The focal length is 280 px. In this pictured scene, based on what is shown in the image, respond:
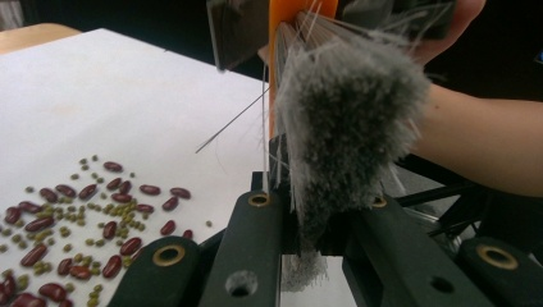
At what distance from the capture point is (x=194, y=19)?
819mm

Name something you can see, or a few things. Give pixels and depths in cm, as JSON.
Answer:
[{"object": "bristle tuft", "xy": [352, 120], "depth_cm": 5.6}]

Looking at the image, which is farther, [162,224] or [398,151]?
[162,224]

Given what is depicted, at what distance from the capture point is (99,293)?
0.172 meters

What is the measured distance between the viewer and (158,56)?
0.466m

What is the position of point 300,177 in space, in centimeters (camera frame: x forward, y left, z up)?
(6.7, -0.7, -0.6)

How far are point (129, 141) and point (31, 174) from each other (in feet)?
0.278

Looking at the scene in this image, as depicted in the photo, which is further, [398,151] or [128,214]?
[128,214]

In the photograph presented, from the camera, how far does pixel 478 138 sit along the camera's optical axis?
22.7 centimetres

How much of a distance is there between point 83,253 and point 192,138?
161mm

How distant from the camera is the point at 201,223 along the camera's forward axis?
23.3 centimetres

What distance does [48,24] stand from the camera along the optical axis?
506mm

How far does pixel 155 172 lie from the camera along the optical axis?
0.263m

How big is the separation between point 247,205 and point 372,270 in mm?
36

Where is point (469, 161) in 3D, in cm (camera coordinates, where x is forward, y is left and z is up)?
(23.7, -17.0, -0.7)

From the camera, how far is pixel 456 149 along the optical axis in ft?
0.773

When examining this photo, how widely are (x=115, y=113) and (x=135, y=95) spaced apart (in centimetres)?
5.0

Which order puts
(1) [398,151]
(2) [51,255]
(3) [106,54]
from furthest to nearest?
1. (3) [106,54]
2. (2) [51,255]
3. (1) [398,151]
